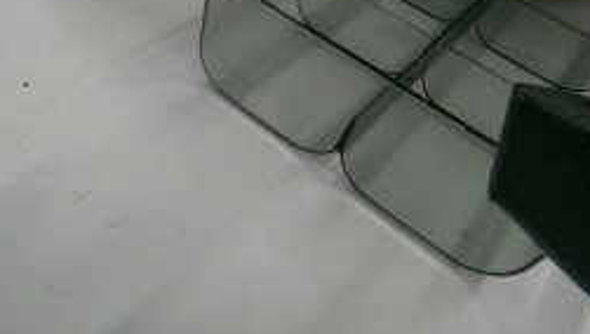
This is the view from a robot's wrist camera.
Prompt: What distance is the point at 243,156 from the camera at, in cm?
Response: Around 16.8 cm.

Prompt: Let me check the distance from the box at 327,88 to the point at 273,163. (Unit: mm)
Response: About 32 mm, straight-line.

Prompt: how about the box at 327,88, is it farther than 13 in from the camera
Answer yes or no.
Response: no

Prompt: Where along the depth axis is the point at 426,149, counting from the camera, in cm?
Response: Roughly 14.6 cm.

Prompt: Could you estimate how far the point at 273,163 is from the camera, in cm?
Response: It's about 17.0 cm away.

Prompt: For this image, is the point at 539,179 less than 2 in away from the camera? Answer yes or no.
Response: no

